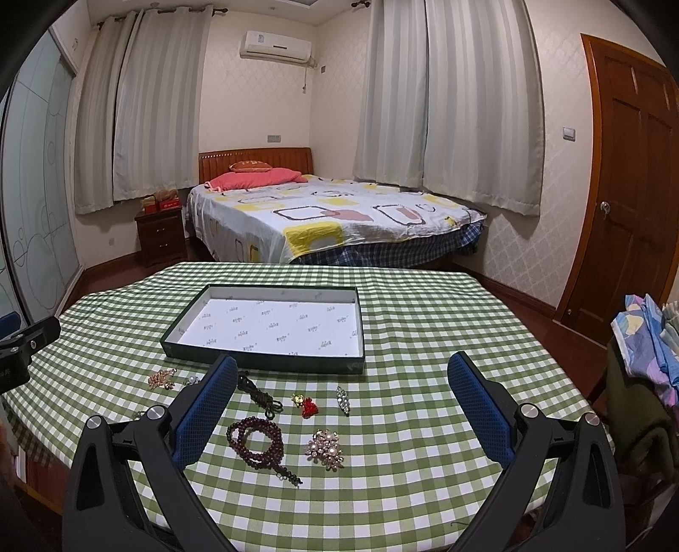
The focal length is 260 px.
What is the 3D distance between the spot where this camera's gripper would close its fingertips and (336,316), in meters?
0.366

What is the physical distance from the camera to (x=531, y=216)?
1.330 m

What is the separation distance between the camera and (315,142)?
9.269 feet

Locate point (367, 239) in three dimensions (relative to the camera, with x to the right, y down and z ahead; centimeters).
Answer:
(9.2, -17.0, 97.9)

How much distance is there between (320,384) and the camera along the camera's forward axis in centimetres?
34.3

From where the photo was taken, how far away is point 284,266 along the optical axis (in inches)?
29.84

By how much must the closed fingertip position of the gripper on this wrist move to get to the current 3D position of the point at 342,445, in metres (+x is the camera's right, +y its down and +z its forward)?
(-0.002, 0.147, 0.127)

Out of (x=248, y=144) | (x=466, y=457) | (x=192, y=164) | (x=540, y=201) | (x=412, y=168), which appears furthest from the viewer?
(x=248, y=144)

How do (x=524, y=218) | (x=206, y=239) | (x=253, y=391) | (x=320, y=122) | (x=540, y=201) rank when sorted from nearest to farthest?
(x=253, y=391) → (x=540, y=201) → (x=524, y=218) → (x=206, y=239) → (x=320, y=122)

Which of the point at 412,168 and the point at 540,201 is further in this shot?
the point at 412,168

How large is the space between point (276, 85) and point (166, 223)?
1.996 metres

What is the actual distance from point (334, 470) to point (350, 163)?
270.6 cm

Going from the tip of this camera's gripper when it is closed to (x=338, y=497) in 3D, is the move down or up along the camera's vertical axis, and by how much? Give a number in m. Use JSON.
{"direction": "down", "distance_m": 0.176}

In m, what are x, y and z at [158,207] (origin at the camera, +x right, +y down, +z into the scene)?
(-1.692, -0.696, 1.864)

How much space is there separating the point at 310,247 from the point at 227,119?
2404mm

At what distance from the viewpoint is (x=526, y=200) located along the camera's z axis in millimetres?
1268

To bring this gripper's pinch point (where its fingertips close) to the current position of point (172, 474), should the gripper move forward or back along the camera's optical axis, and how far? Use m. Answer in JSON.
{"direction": "back", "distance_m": 0.088}

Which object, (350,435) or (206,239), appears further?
(206,239)

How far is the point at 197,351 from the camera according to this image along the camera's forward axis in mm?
343

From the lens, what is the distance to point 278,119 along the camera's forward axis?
253.5cm

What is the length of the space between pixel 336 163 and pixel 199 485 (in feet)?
9.576

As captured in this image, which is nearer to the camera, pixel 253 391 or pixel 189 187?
pixel 253 391

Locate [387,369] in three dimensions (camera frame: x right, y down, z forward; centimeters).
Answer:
(6.5, 12.8, 37.3)

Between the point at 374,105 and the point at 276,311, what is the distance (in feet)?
7.294

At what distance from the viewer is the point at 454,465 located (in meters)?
0.220

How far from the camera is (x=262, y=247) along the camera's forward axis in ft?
2.908

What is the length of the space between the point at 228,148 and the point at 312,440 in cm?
289.3
